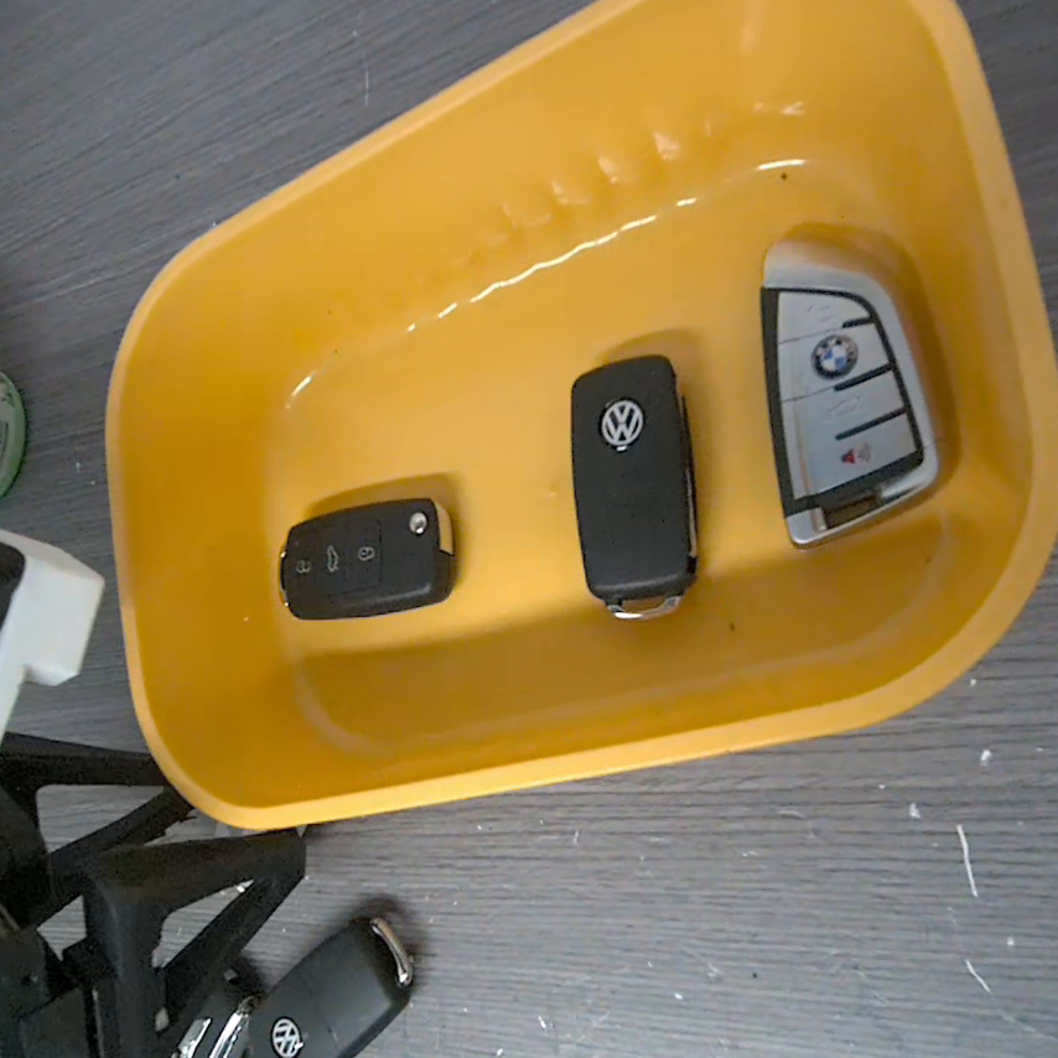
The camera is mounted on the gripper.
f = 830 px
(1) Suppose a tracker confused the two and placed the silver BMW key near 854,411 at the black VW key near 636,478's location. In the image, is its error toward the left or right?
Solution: Left.
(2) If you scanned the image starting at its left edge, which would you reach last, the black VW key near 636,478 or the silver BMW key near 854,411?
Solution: The silver BMW key.
